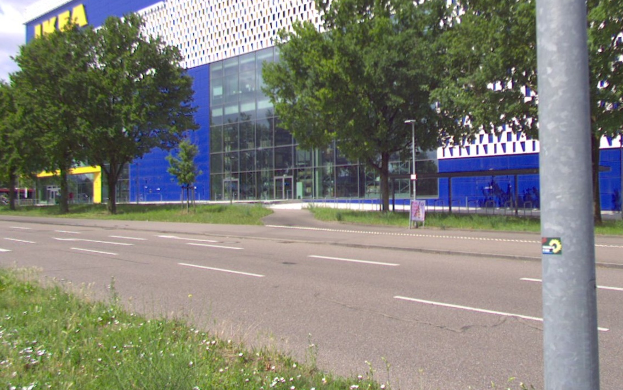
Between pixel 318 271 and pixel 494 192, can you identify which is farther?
pixel 494 192

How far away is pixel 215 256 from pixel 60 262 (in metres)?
3.58

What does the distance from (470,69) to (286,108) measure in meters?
10.3

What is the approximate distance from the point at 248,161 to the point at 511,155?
47.8m

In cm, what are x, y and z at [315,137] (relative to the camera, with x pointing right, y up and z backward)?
(27, 337, -3323)

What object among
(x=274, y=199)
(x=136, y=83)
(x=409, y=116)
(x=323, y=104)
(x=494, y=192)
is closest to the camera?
(x=323, y=104)

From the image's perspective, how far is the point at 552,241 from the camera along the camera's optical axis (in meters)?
17.3

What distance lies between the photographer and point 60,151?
152 feet

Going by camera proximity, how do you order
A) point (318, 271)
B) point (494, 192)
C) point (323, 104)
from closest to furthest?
point (318, 271), point (323, 104), point (494, 192)

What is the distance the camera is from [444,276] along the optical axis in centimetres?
1078

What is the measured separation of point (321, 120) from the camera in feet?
92.1

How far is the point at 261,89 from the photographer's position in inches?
1265

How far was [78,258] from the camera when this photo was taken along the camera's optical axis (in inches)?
553

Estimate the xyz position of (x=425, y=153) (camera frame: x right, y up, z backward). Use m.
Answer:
(5.98, 2.11, -28.22)

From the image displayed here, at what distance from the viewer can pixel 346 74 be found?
25.4m

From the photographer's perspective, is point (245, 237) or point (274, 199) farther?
point (274, 199)

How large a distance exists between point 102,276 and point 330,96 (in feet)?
56.6

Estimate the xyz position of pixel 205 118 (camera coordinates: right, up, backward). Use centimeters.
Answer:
(-1183, 831, -6253)

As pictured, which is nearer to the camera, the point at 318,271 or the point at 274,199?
the point at 318,271

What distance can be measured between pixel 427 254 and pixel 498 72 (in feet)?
29.8

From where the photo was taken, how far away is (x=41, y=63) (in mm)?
39233

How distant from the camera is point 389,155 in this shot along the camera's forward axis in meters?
30.4

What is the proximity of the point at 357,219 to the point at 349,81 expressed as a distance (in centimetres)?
914
